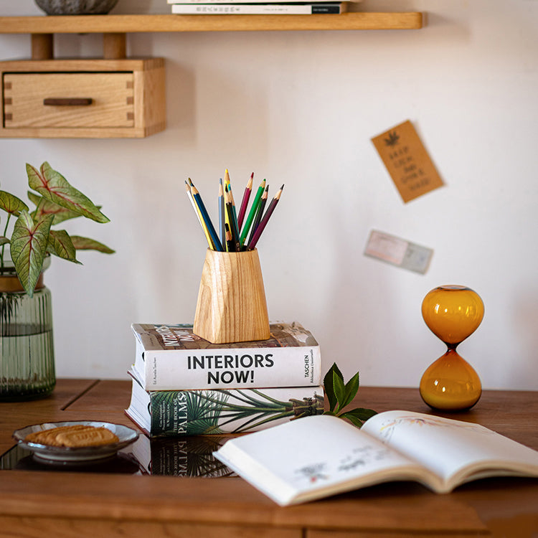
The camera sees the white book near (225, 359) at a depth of 1.19 meters.
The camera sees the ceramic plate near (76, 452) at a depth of 1.10 meters.
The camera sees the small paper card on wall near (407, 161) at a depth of 1.42 meters.
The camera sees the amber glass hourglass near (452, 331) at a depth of 1.28 meters.
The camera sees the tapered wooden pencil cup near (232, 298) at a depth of 1.23 meters.
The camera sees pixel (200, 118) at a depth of 1.44 meters.
